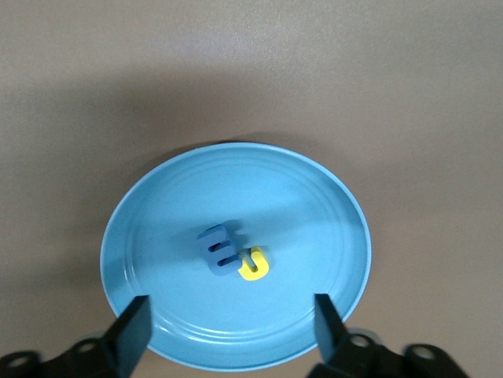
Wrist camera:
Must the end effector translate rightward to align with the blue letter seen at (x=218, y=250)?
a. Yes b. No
b
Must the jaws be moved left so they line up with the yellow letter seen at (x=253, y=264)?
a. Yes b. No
b
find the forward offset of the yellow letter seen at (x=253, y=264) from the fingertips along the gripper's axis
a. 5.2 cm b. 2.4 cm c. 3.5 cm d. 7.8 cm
d
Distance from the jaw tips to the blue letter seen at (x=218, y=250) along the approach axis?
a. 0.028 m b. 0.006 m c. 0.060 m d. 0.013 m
c
